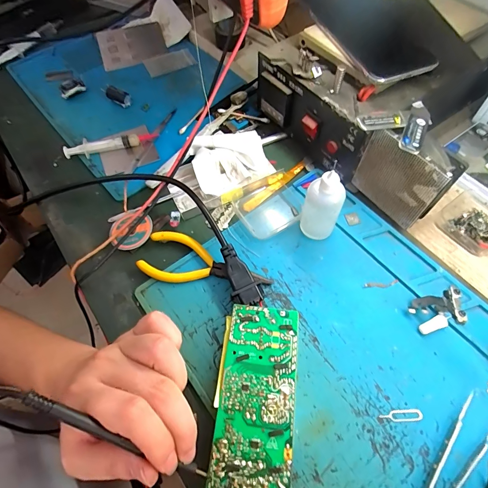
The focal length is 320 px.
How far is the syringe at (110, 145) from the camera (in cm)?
40.0
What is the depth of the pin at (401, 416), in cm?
25.0
